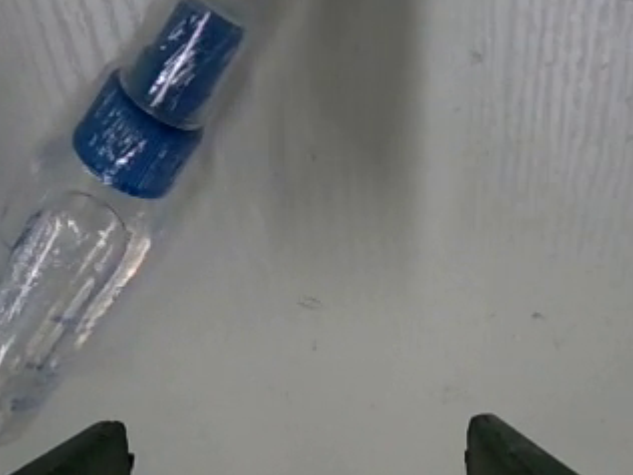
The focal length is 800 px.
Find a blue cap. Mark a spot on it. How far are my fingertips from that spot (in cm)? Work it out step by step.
Where the fingertips would meet: at (296, 435), depth ≈ 14.9 cm
Blue cap: at (161, 89), depth ≈ 15.0 cm
Forward = object depth − fingertip depth = 15.0 − 14.9 = 0.1 cm
Right of the fingertips ≈ -2.6 cm
Down from the fingertips ≈ -6.5 cm
Straight-line distance = √(forward² + right² + down²) = √(0.1² + (-2.6)² + (-6.5)²) = 7.0 cm
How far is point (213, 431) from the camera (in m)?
0.242
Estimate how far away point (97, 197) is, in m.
0.161
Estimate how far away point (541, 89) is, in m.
0.170
